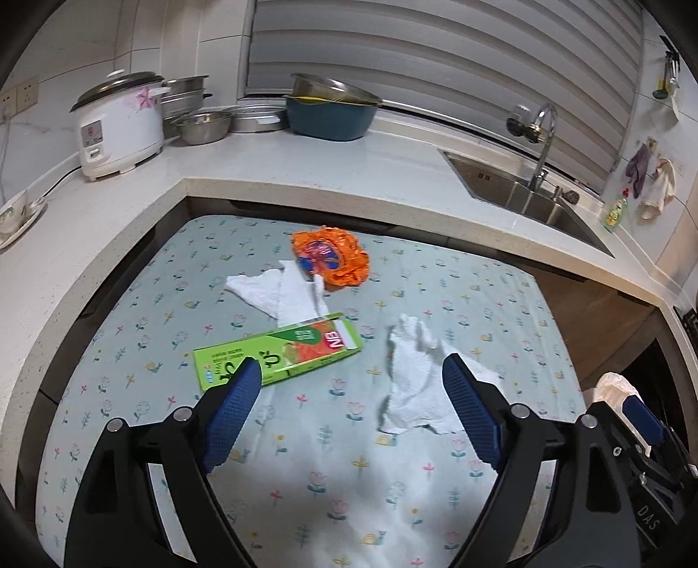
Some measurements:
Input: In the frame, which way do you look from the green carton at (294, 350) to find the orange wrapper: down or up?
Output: up
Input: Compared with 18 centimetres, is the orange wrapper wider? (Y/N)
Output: N
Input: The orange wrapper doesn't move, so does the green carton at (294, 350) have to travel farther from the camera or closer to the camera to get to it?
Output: farther
